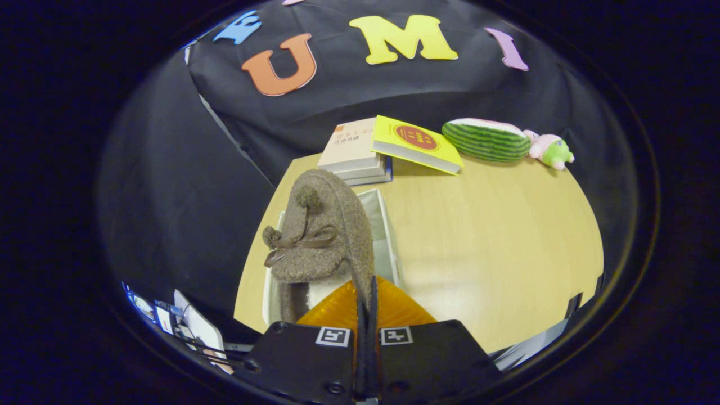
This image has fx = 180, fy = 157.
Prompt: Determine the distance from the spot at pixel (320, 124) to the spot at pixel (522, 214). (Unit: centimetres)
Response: 81.2 cm

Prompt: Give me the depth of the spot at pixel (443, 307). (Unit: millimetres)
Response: 286 mm

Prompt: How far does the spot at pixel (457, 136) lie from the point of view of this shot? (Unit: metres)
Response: 0.475 m

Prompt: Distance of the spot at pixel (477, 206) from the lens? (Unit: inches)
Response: 16.1 in

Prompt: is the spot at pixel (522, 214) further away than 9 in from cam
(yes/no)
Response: yes

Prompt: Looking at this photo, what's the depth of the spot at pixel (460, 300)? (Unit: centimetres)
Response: 28.5 cm

